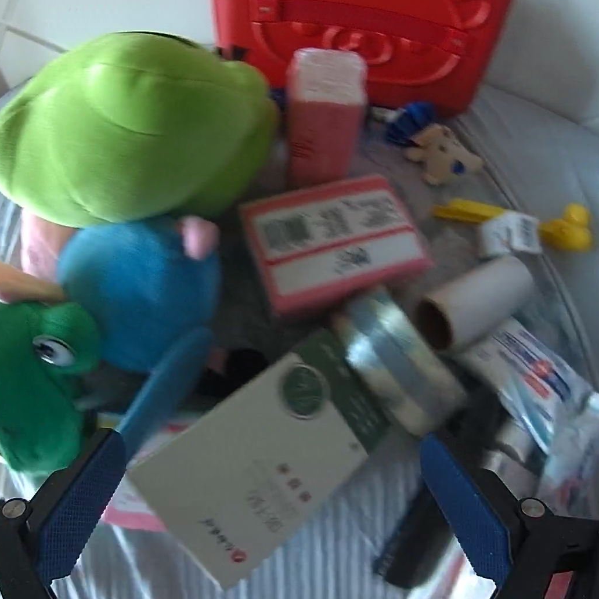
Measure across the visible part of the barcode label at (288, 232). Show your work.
Actual size ≈ 3.1 cm
Edge pixels: (264, 239), (309, 228)
Size in the image = √((309 - 264)² + (239 - 228)²) = 46 px
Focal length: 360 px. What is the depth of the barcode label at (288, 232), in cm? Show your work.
Depth = focal length · actual size / size in the image = 360 · 3.1 / 46 = 24.3 cm
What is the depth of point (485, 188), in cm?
29.8
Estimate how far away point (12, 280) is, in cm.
15.3
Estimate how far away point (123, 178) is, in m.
0.140
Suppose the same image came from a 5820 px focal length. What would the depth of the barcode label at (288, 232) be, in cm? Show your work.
Depth = focal length · actual size / size in the image = 5820 · 3.1 / 46 = 392.2 cm
